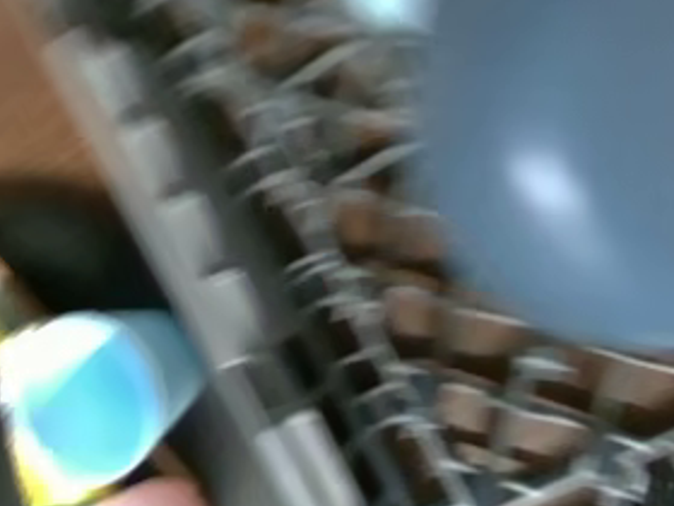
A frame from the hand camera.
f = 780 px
The distance between the camera and point 241,193 comes out to 40.1 centimeters.
The distance between the camera and point 210,150 comes out to 40.2 centimeters.
The distance between the camera and point 25,13 comes out to 43.6 centimeters.
The distance between the camera and point 58,143 comes out to 43.8 centimeters.
